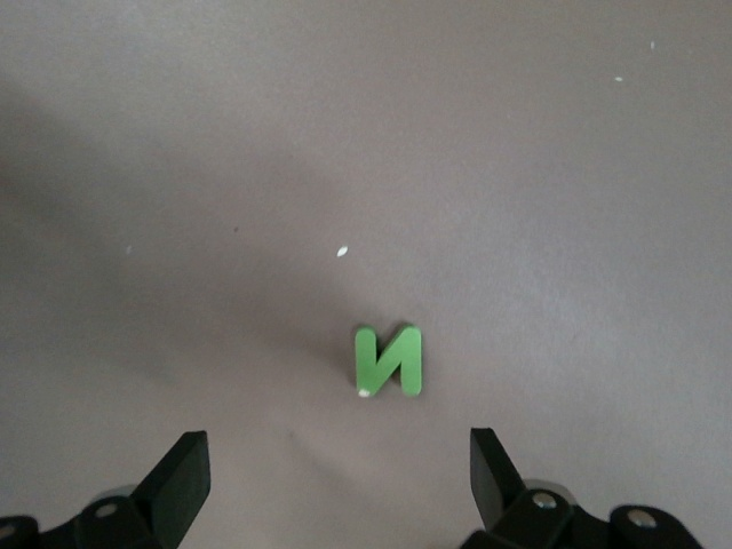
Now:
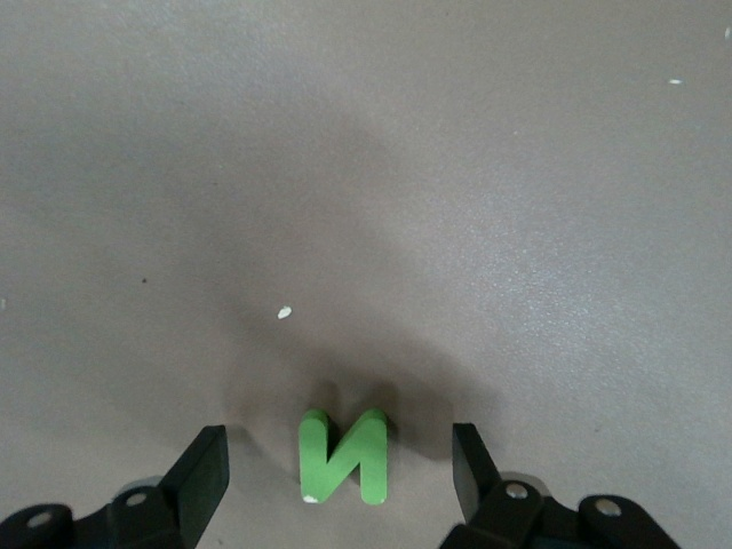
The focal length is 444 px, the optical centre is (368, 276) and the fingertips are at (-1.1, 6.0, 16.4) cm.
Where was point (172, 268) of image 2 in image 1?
[256, 220]
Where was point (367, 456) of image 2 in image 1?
[407, 358]
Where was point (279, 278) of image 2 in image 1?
[337, 226]
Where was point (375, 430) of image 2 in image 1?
[413, 338]
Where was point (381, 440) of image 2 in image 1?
[418, 345]
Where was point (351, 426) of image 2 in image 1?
[393, 337]
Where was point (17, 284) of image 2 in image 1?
[141, 235]
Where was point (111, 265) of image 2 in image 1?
[210, 219]
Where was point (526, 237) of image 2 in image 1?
[519, 192]
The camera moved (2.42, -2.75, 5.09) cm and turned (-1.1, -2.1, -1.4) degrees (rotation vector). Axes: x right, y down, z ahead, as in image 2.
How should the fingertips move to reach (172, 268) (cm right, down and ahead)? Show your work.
Match in image 1: (256, 220)
Lens distortion: small
With the camera's turn undone = (256, 220) rotated by (1.1, 2.1, 1.4) degrees = (274, 209)
Disparity in x = 274 - 172 = 102 px
Pixels from centre = 274 - 368 = -94 px
Depth = (focal length * move right - pixels from centre * move ahead) / disparity = (444 * 2.42 - (-94) * 5.09) / 102 = (1074.48 - (-478.46)) / 102 = 1552.94 / 102 = 15.2 cm
Right of the camera = (x - centre x) * depth / focal length = (172 - 368) * 15.2 / 444 = -6.7 cm
Down from the camera = (y - centre y) * depth / focal length = (268 - 276) * 15.2 / 444 = -0.3 cm
From the fingertips = (right, down, depth) - fingertips = (-6.7, -0.3, 15.2) - (-1.1, 6.0, 16.4) = (-5.6, -6.3, -1.2) cm
If I closed now, would that point be between the fingertips? no
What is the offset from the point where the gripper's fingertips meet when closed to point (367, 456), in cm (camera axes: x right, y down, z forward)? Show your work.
Match in image 1: (407, 358)
Lens distortion: small
With the camera's turn undone = (407, 358) rotated by (1.1, 2.1, 1.4) degrees = (421, 351)
Disparity in y = 351 - 456 = -105 px
Pixels from centre = 351 - 276 = 75 px
Depth = (focal length * move down - pixels from centre * move ahead) / disparity = (444 * (-2.75) - 75 * 5.09) / (-105) = (-1221 - 381.75) / (-105) = -1602.75 / (-105) = 15.3 cm
Right of the camera = (x - centre x) * depth / focal length = (367 - 368) * 15.3 / 444 = 0.0 cm
Down from the camera = (y - centre y) * depth / focal length = (456 - 276) * 15.3 / 444 = 6.2 cm
From the fingertips = (right, down, depth) - fingertips = (0.0, 6.2, 15.3) - (-1.1, 6.0, 16.4) = (1.1, 0.2, -1.1) cm
If I closed now, would that point be between the fingertips? yes
